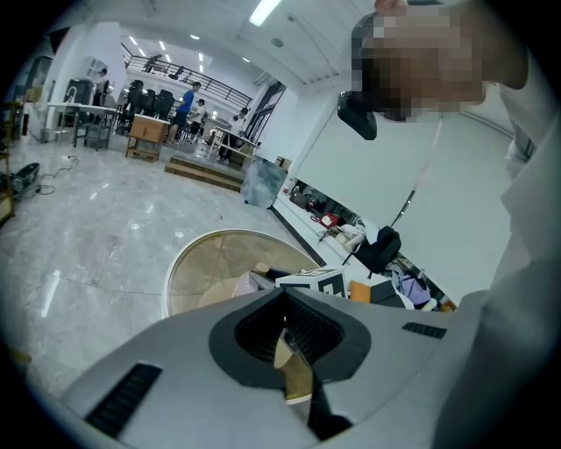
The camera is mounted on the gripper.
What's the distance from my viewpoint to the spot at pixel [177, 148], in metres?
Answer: 2.21 m
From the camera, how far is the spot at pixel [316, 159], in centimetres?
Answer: 205 cm
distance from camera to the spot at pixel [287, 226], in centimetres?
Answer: 207 cm
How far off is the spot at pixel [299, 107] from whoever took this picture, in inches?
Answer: 93 in
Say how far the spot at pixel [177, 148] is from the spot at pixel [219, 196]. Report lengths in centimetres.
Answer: 182 cm
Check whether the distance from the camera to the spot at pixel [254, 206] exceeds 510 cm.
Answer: No
